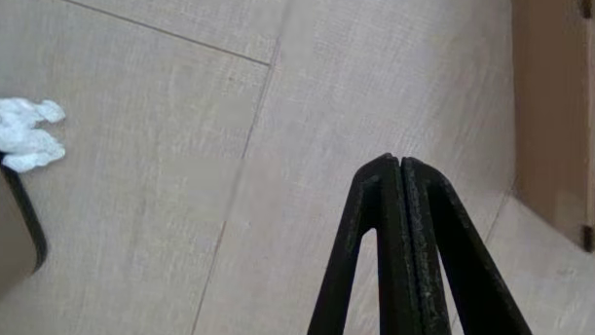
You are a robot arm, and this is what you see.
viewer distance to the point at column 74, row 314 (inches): 20
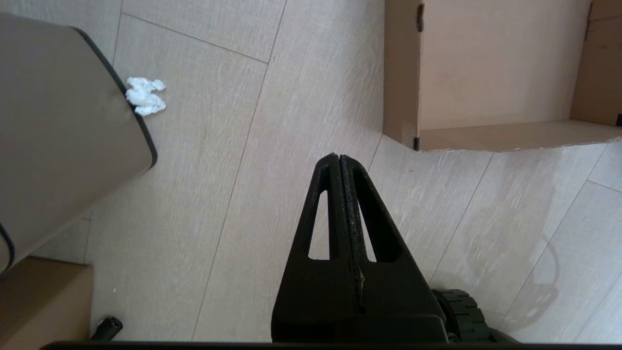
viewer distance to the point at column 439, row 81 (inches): 19
